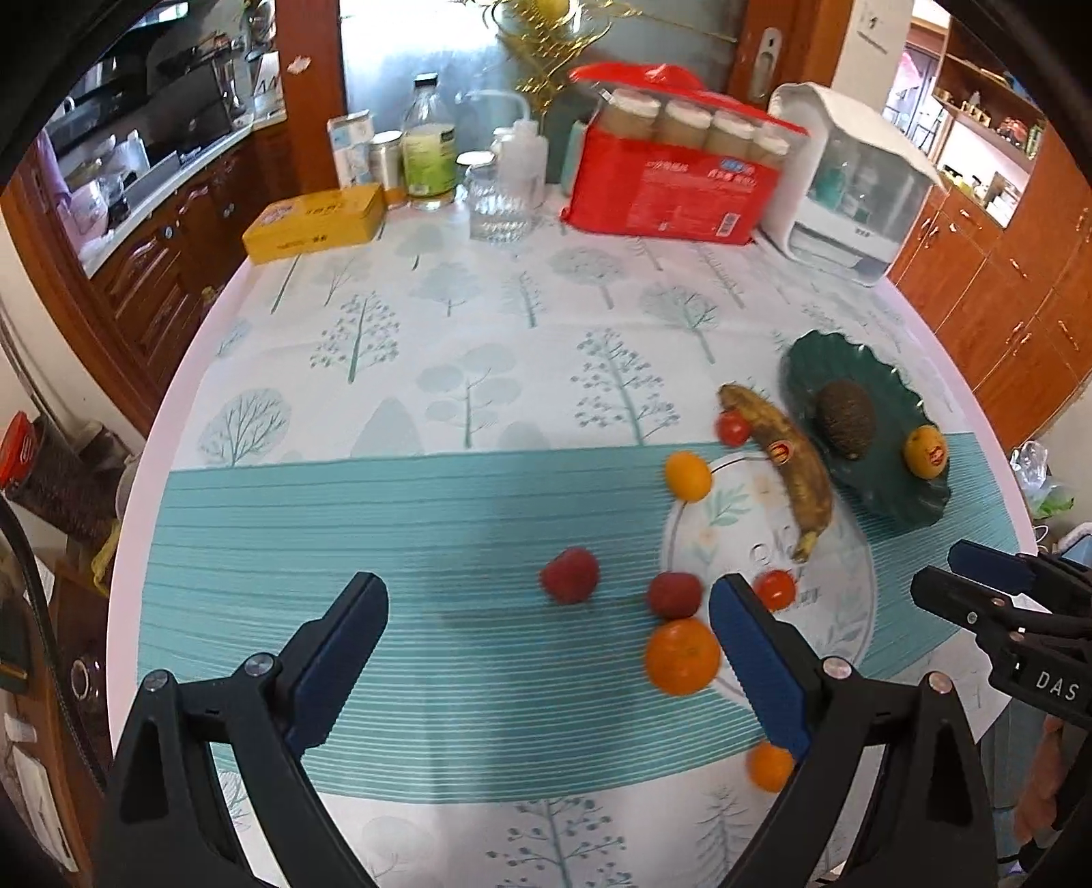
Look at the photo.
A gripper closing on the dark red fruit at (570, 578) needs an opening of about 3.3 cm.
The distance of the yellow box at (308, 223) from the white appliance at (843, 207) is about 74.8 cm.
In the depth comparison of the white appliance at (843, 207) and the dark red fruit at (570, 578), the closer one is the dark red fruit.
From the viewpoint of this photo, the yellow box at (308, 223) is 39.7 cm away.
